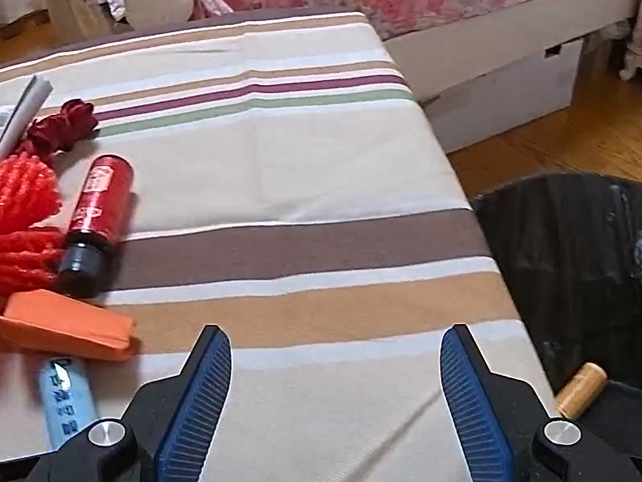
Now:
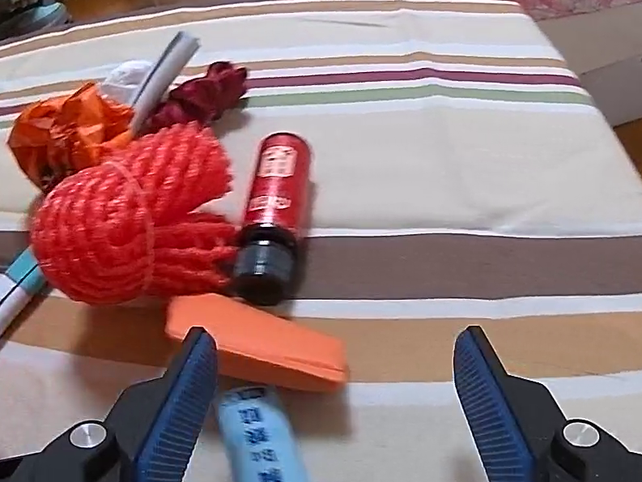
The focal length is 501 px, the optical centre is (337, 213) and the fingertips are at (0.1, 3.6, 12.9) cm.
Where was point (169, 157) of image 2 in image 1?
[4, 180]
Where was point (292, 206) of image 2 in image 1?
[104, 214]
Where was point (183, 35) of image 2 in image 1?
[37, 80]
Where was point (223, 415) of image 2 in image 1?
[41, 380]
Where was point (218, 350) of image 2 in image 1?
[30, 327]
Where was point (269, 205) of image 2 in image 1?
[88, 214]
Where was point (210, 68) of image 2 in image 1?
[63, 106]
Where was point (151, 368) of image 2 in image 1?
[10, 355]
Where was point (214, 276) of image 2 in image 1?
[44, 274]
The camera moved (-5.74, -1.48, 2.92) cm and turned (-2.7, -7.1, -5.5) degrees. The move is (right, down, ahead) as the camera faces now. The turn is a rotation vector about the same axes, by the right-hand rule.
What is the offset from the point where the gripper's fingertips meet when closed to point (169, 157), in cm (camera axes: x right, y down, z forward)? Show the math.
Match in image 1: (4, 180)
Lens distortion: too large to triangulate
Estimated depth ~ 15.7 cm
Right of the camera ~ -5.5 cm
Down from the camera ~ -1.8 cm
Offset = (right, down, depth) - fingertips = (-5.5, -1.8, 15.7) - (0.1, 3.6, 12.9) = (-5.6, -5.4, 2.8) cm
Would the fingertips close on that exact spot? no
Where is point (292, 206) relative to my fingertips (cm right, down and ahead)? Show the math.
Match in image 1: (104, 214)
Lens distortion: too large to triangulate
Estimated depth ~ 18.0 cm
Right of the camera = (x - centre x) * depth / focal length = (292 - 337) * 18.0 / 501 = -1.6 cm
Down from the camera = (y - centre y) * depth / focal length = (206 - 213) * 18.0 / 501 = -0.3 cm
Offset = (right, down, depth) - fingertips = (-1.6, -0.3, 18.0) - (0.1, 3.6, 12.9) = (-1.7, -3.9, 5.1) cm
Would the fingertips close on that exact spot? no
